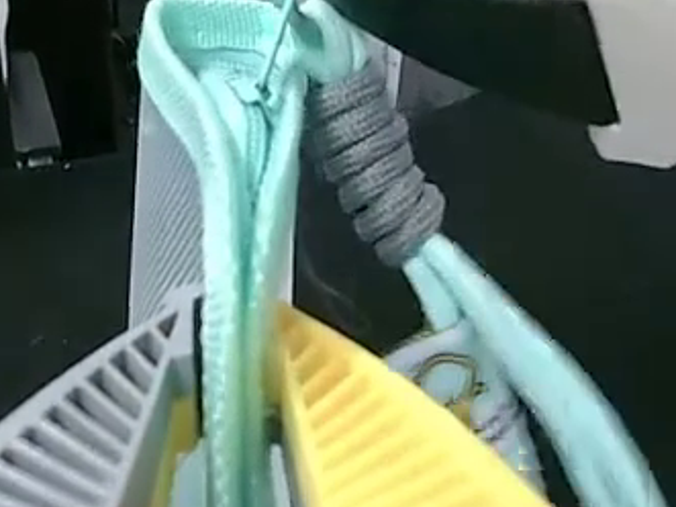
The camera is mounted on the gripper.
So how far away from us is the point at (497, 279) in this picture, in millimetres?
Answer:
437 millimetres
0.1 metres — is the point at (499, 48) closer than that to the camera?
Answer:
nope
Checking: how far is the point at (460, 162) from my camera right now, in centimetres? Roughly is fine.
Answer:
51 centimetres
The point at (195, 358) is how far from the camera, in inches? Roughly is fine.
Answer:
4 inches
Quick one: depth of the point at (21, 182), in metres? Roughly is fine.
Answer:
0.47 metres
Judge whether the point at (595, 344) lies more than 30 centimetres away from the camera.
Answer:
yep
